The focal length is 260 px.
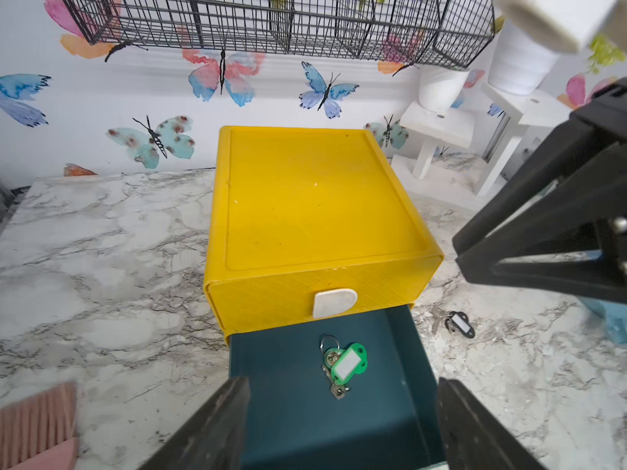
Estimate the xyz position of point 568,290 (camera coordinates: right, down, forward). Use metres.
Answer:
(0.102, 0.021, 0.095)

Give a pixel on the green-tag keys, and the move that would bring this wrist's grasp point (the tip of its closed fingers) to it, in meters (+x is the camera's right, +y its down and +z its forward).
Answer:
(344, 363), offset (0.025, 0.079, 0.188)

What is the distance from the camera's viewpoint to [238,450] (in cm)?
9.1

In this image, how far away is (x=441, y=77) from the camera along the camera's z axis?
1.710 ft

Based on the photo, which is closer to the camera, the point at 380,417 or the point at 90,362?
the point at 380,417

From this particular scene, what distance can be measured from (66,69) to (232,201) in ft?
1.503

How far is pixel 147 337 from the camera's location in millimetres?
380

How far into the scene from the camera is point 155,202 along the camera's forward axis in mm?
551

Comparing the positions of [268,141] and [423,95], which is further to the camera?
[423,95]

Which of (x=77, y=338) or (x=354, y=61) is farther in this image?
(x=354, y=61)

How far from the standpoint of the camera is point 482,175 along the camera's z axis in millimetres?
603

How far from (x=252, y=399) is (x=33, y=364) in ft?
0.955

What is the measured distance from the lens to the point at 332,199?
0.246 metres

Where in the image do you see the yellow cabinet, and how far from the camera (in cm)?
(310, 195), 24.8 cm

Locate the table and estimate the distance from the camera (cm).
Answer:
(82, 253), 46.4 cm

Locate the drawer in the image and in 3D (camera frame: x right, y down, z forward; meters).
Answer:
(286, 390), at (-0.026, 0.148, 0.270)

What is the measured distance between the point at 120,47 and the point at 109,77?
0.051 meters

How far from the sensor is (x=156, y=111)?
546 mm

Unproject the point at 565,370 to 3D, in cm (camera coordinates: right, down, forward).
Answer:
(39.8, 20.0, 37.2)

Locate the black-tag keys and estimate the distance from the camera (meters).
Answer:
(456, 323), 0.410 meters

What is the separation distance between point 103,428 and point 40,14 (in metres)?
0.528

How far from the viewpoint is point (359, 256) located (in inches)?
8.02
